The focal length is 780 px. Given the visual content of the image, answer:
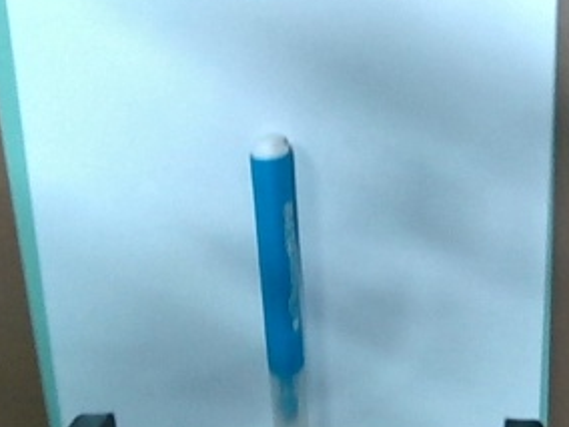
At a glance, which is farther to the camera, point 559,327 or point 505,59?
point 559,327

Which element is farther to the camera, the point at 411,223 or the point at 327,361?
the point at 327,361

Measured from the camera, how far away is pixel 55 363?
360mm

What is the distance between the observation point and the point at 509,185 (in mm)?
295

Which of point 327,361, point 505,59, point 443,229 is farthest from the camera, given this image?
point 327,361

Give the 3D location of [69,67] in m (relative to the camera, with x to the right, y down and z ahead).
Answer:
(-0.084, -0.058, 0.314)

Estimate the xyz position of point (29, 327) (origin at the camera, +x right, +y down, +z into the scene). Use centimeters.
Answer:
(-11.1, 5.0, 35.8)

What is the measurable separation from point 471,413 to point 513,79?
14.4cm

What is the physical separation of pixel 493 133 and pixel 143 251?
6.00 inches

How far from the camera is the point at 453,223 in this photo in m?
0.30

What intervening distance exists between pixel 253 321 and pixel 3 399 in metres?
0.13

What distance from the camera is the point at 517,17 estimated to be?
0.901 feet

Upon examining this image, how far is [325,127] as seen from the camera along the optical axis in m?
0.30

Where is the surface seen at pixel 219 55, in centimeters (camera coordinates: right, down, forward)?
(-2.5, -6.1, 30.1)

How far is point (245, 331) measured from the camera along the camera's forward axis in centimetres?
33.7

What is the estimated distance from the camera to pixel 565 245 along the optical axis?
0.30 meters

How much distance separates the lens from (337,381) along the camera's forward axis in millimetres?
336

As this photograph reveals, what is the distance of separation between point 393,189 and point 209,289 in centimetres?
9.0

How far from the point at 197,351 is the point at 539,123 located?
17.3cm

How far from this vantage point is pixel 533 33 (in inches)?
10.83

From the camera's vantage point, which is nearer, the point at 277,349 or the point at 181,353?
the point at 277,349

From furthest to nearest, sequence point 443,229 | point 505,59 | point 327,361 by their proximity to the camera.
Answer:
1. point 327,361
2. point 443,229
3. point 505,59
